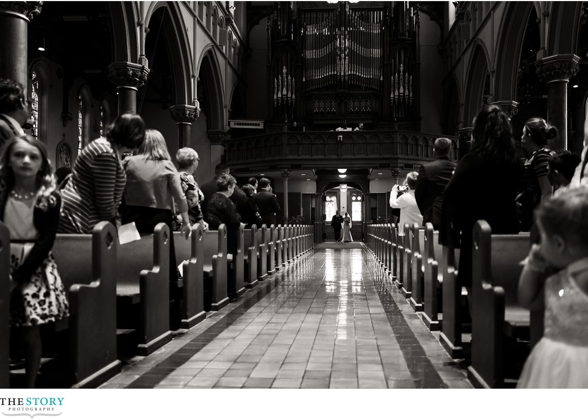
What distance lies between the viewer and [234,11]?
23.0 m

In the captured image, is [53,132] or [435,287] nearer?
[435,287]

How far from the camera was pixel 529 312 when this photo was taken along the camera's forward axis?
119 inches

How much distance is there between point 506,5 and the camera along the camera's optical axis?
557 inches

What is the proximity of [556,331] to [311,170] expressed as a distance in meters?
19.8

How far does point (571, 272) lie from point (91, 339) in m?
2.34

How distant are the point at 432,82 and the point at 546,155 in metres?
20.8

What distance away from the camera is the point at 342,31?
75.3 ft

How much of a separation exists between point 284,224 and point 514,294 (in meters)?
14.9

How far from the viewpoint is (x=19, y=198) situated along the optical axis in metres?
2.59

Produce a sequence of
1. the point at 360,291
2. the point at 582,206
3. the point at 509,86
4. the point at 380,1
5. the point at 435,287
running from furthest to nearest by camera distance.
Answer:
the point at 380,1 > the point at 509,86 > the point at 360,291 > the point at 435,287 > the point at 582,206

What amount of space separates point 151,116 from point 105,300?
70.6 feet

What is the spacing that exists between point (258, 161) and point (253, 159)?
234 mm

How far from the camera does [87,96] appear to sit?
1935 centimetres

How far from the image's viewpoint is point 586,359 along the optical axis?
5.93ft

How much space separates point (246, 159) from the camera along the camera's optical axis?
21.2m

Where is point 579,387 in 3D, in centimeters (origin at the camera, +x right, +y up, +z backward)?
(93, -58, -184)

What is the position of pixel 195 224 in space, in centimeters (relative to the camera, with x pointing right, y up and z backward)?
(-88, -13, -502)

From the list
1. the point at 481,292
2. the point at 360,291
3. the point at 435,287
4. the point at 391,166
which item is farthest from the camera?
the point at 391,166

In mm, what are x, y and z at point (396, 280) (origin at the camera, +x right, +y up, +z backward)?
(1450, -995, -8003)

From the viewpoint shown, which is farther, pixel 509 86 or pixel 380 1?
pixel 380 1

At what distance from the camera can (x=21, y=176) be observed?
258 centimetres

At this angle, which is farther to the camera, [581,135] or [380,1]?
[380,1]
